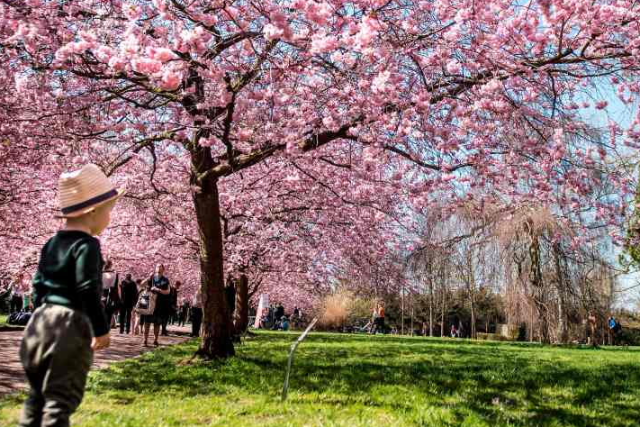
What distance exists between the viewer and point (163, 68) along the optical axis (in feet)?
17.7

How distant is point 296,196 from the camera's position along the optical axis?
46.3ft

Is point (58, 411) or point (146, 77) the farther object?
point (146, 77)

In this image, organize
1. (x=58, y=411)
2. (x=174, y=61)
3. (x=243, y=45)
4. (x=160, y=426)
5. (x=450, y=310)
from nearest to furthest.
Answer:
(x=58, y=411)
(x=160, y=426)
(x=174, y=61)
(x=243, y=45)
(x=450, y=310)

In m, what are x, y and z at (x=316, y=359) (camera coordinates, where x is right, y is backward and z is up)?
(-0.04, -10.27, -2.66)

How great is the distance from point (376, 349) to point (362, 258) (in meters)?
5.02

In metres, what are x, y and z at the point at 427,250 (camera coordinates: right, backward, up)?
(4.36, -21.83, -1.48)

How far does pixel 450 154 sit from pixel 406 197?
378 centimetres

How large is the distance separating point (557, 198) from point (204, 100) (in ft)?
21.9

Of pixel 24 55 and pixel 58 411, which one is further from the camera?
pixel 24 55

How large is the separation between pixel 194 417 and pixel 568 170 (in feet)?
24.0

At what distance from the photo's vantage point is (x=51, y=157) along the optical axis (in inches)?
398

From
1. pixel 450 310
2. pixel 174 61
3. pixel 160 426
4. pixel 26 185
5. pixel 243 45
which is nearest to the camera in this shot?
pixel 160 426

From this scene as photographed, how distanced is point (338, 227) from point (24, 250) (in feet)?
41.5

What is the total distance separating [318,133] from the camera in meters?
8.44

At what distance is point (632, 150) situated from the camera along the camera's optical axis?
1261 centimetres

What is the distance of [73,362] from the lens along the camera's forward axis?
329cm

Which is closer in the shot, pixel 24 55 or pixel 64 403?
pixel 64 403

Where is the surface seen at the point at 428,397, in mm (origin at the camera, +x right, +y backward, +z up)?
(1219, -6123, -2020)

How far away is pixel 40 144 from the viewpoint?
995 centimetres

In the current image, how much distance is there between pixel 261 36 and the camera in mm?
6943

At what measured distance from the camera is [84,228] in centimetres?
362

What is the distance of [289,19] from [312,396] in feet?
14.5
